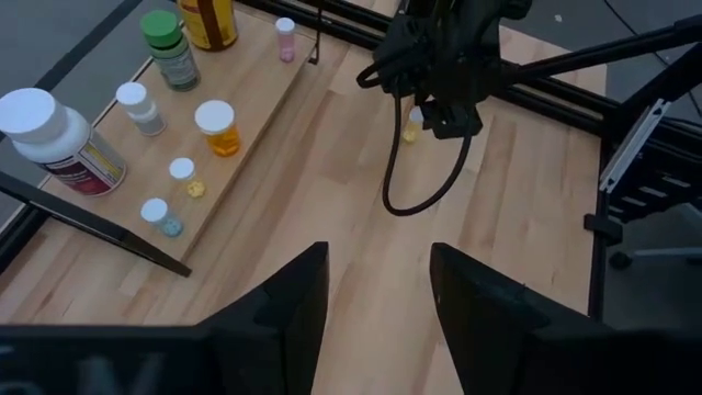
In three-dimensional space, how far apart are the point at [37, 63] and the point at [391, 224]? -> 1.877m
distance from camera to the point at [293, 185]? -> 0.516m
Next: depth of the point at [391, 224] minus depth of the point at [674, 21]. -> -1.735m
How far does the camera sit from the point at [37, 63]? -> 1.541m
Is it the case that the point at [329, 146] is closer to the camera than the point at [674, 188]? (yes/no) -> Yes
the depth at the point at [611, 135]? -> 0.614m
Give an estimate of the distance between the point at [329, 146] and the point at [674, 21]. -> 2.885m
